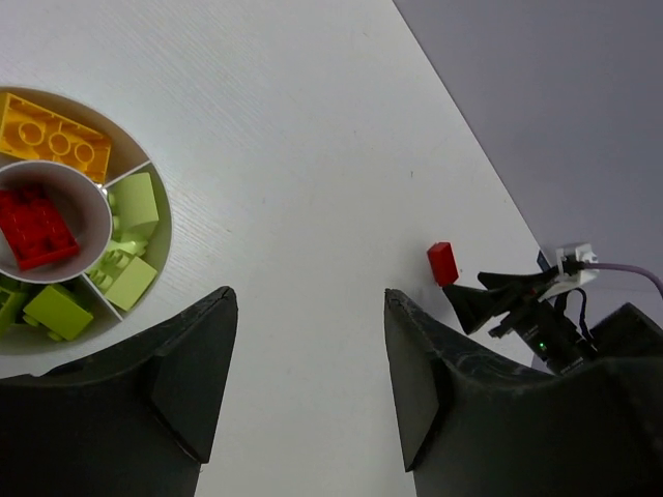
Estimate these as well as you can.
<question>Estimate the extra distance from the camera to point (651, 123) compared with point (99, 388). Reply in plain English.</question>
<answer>The range offset of point (651, 123) beyond point (99, 388) is 49.1cm.</answer>
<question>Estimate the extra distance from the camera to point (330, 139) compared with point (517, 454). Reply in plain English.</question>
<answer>The range offset of point (330, 139) beyond point (517, 454) is 43.3cm.</answer>
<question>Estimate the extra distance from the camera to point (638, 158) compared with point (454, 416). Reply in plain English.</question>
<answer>The range offset of point (638, 158) beyond point (454, 416) is 53.8cm.</answer>
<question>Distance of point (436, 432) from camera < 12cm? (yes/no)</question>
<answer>yes</answer>
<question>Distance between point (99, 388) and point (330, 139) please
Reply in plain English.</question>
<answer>Point (330, 139) lies at a distance from point (99, 388) of about 45.5cm.</answer>
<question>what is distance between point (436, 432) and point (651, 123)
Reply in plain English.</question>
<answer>Straight-line distance, point (436, 432) to point (651, 123): 67.1cm.</answer>
